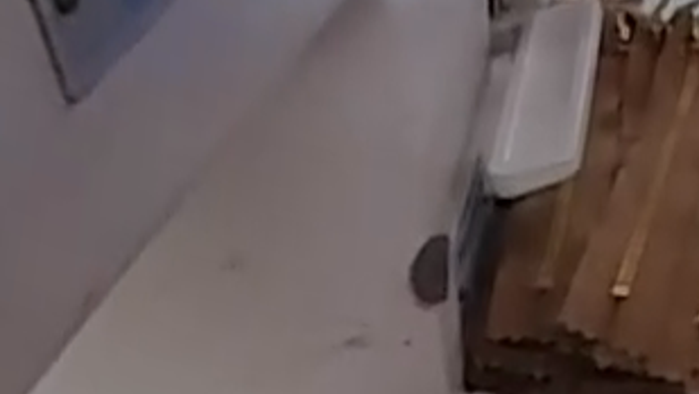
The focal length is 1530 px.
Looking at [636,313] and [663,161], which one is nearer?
[636,313]

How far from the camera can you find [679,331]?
40.7cm

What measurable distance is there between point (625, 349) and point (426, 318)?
0.185 feet

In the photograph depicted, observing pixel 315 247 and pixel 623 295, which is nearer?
pixel 315 247

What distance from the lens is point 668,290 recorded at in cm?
41.7

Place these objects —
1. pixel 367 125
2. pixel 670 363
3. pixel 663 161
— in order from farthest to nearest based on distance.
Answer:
pixel 663 161 → pixel 670 363 → pixel 367 125

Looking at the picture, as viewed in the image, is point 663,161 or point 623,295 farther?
point 663,161

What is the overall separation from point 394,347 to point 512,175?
53 mm

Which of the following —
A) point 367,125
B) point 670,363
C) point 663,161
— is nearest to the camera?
point 367,125

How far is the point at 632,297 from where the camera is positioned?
40.9 cm

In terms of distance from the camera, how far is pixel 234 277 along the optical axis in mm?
369

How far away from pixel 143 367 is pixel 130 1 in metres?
0.198

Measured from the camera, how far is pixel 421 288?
37.6 centimetres

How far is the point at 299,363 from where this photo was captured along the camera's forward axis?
1.245ft

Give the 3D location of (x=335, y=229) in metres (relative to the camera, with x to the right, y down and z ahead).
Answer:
(-0.003, 0.008, 0.358)

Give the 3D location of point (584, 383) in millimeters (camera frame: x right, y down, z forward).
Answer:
(62, 49, 398)

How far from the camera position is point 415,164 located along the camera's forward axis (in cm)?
37.0

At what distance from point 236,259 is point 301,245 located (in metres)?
0.017

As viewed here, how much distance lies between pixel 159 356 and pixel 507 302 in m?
0.094

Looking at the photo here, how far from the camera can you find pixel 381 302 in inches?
14.67

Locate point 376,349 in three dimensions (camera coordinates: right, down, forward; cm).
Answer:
(0.7, 3.8, 37.8)

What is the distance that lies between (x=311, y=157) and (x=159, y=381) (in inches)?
3.11

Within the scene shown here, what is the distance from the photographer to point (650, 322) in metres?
0.403
